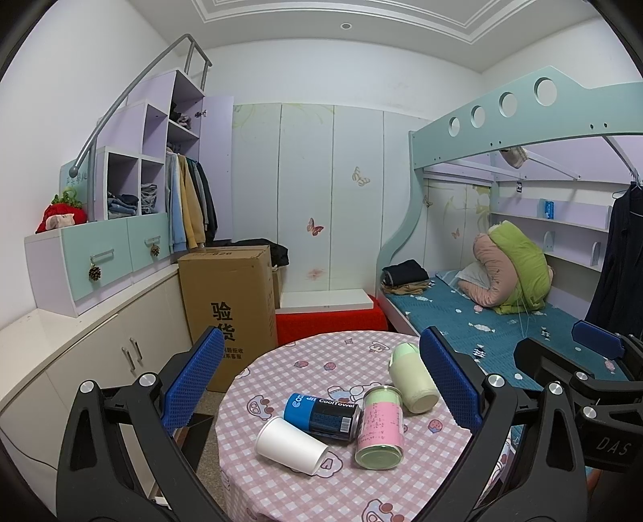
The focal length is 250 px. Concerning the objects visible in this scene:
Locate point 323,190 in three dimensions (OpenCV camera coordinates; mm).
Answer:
(10, -502, 1778)

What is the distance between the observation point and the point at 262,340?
120.1 centimetres

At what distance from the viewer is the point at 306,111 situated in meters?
1.637

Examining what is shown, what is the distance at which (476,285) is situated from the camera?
149.0 centimetres

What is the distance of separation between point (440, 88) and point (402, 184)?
1.085 m

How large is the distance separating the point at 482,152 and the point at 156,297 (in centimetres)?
165.7

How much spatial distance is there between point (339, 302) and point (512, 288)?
3.917ft

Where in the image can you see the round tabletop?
[281, 482]

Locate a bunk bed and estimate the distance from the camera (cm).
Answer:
(502, 321), 115.3 cm

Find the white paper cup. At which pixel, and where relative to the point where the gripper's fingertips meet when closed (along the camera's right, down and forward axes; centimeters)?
(291, 445), offset (-4.0, 21.3, 12.6)

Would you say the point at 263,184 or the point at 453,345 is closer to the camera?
the point at 453,345

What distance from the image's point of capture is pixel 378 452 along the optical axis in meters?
0.242

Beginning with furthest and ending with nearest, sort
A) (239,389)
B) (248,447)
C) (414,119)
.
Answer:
(414,119)
(239,389)
(248,447)

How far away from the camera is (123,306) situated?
2.143 ft

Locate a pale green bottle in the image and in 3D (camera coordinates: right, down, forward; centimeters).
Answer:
(412,380), at (15.7, 21.3, 37.3)

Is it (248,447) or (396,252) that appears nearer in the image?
(248,447)

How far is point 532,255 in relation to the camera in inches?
47.08

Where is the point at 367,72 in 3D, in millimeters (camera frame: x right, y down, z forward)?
(381, -1560, 1607)

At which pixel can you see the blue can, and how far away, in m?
[322, 416], 0.312 m

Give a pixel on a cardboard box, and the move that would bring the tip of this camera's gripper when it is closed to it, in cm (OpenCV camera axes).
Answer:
(229, 305), offset (-45.4, 19.7, 100.5)

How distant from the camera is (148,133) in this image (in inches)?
40.14

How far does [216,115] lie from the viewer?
1.491 m

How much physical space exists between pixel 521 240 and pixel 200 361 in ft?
6.134
